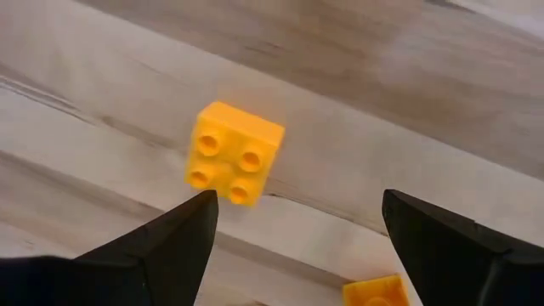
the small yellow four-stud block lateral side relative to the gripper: left
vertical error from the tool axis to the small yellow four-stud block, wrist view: 21 mm up
